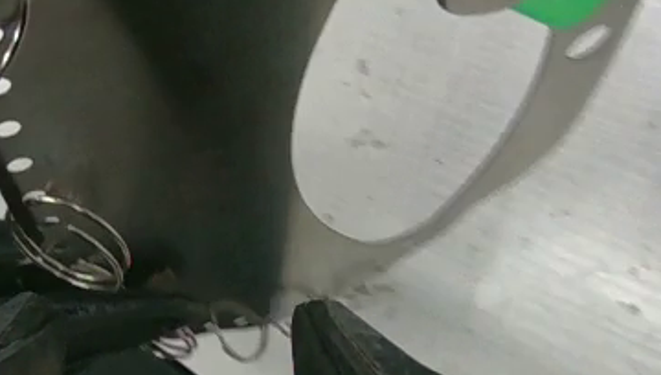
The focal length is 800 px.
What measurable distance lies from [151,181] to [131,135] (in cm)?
1.3

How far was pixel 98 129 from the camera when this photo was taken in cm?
11.6

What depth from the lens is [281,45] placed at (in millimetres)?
116

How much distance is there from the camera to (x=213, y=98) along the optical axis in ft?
0.39

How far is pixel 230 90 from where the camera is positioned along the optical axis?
0.393 ft

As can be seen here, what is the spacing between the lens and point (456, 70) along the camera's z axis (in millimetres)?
273

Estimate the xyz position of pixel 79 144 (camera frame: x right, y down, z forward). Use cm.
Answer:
(-3.8, -0.7, 11.7)

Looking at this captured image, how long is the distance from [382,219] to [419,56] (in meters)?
0.06

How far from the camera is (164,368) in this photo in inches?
14.29

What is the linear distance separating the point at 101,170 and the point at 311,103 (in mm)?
186

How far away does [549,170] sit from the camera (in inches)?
10.14

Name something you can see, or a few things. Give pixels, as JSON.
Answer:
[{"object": "keyring", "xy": [118, 254]}]

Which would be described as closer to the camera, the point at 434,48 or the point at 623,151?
the point at 623,151

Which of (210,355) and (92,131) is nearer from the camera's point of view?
(92,131)

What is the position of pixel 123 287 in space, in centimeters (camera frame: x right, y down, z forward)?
(-4.2, 2.1, 15.9)

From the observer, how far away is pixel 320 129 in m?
0.30

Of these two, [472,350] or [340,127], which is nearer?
[472,350]

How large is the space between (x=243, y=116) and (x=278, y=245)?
4.4 cm
